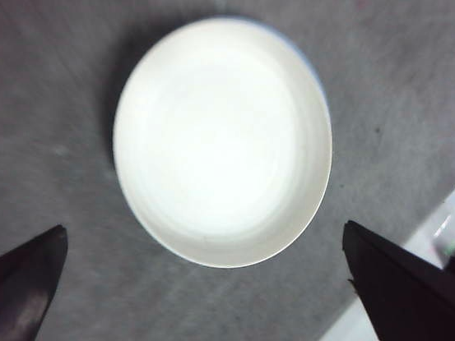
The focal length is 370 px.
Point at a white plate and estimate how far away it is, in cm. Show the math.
Position in the image: (223, 139)
Edge pixels: (222, 18), (222, 266)
Size in the image = 266 - 18 = 248 px
Real size ~ 21.1 cm
Depth = focal length * real size / size in the image = 370 * 21.1 / 248 = 31.5 cm
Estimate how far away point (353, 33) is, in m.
0.394
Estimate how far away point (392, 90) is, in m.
0.415
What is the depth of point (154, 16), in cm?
32.3
